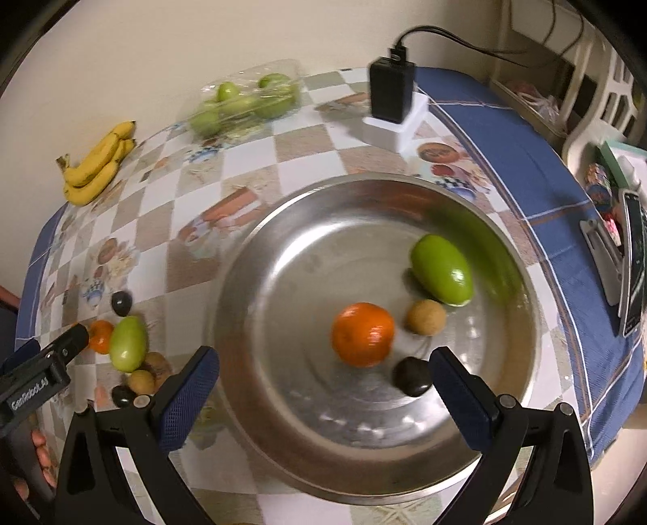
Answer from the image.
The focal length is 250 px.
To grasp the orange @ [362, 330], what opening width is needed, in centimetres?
About 3.6cm.
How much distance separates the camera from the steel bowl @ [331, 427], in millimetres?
About 146mm.
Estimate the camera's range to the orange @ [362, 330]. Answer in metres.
About 0.136m.
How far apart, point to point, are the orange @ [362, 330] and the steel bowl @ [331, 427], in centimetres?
About 7.4cm.
